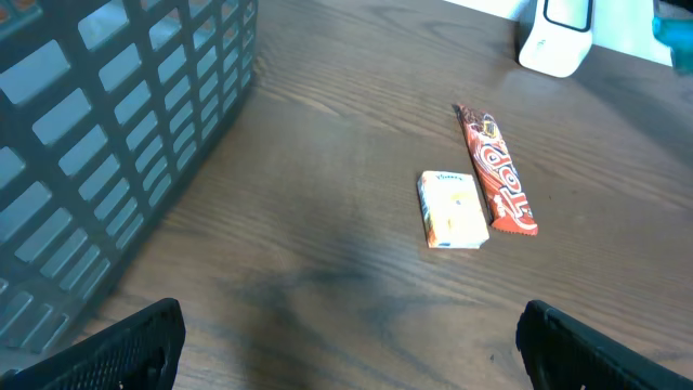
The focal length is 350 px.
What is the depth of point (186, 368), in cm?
24.6
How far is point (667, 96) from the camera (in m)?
0.550
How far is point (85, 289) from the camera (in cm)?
21.8
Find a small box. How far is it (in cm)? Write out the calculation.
Location: (450, 206)
Edge pixels: (446, 172), (459, 247)
Apparent size = sqrt((459 - 446)**2 + (247 - 172)**2) = 76 px
Actual size ~ 7.6 cm
Distance from the camera = focal length * actual size / apparent size = 350 * 7.6 / 76 = 35.0 cm
